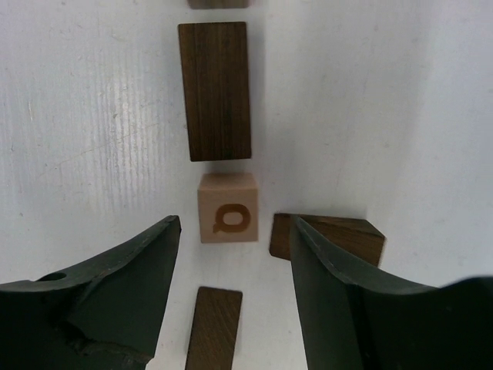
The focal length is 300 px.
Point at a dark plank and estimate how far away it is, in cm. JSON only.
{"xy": [218, 306], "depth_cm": 19.5}
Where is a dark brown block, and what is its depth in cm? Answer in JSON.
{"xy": [212, 48], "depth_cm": 12.9}
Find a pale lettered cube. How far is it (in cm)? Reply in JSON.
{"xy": [228, 196], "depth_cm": 14.9}
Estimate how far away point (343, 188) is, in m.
0.18
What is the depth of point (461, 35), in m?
0.16
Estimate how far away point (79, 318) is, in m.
0.06
